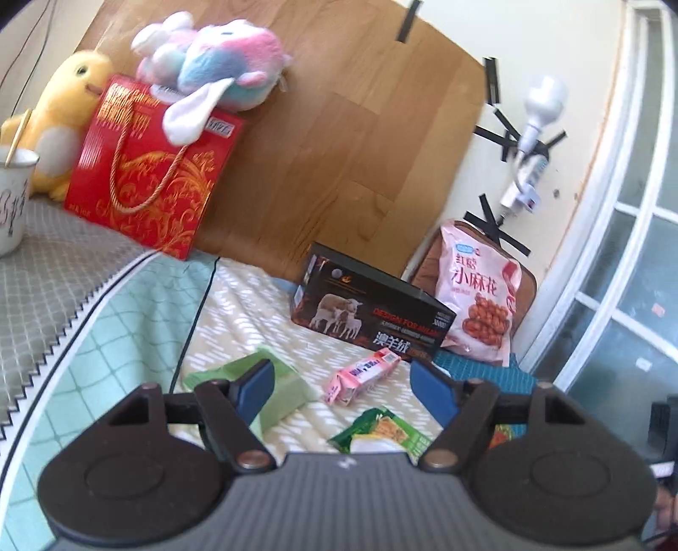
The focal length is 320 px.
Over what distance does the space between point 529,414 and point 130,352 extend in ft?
0.666

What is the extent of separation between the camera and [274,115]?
424 mm

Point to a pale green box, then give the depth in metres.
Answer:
(292,394), 0.210 metres

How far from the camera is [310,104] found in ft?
1.408

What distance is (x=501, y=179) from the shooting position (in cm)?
57.7

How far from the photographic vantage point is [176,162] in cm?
32.0

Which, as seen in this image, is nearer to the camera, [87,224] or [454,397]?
[454,397]

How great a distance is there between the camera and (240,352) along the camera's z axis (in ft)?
0.809

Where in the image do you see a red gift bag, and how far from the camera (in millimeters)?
(148, 179), 318 millimeters

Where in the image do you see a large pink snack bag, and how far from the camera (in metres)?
(478, 296), 0.519 metres

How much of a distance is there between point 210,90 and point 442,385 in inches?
13.82

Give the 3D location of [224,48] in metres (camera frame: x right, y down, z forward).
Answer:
(-0.138, -0.274, 0.258)

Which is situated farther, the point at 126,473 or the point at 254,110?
the point at 254,110

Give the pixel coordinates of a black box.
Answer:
[373, 313]

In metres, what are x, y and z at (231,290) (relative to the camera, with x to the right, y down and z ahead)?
(-0.130, -0.001, 0.339)

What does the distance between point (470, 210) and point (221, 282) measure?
0.489 meters

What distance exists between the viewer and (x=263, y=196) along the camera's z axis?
0.472 m

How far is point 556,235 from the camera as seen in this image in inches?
26.80

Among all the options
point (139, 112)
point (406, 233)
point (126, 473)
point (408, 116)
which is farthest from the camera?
point (406, 233)

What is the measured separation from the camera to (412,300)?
0.380m

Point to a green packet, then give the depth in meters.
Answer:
[382,432], 0.208 meters

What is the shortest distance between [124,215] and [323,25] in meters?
0.422

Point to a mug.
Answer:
(13, 198)
